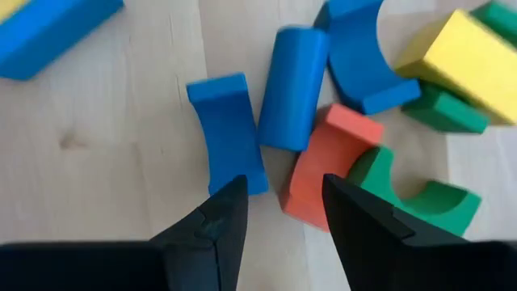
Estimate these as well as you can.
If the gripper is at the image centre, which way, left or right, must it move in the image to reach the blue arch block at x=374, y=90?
Right.
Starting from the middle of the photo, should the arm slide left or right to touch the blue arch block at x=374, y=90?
Right.
